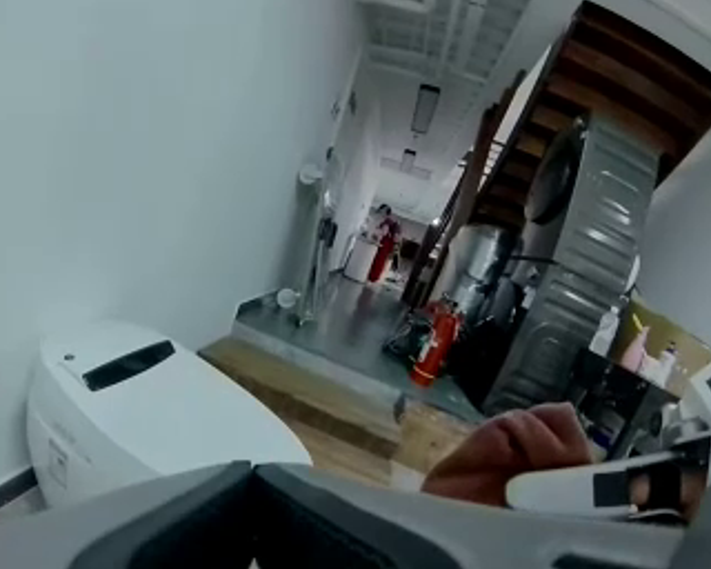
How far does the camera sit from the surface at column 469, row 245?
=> 2.550 meters
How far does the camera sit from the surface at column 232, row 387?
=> 0.753 meters
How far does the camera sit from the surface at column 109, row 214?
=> 0.661 meters
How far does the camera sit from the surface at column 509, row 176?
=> 2.875 meters
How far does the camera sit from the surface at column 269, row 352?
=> 1.684 meters
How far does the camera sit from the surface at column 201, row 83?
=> 0.845 meters
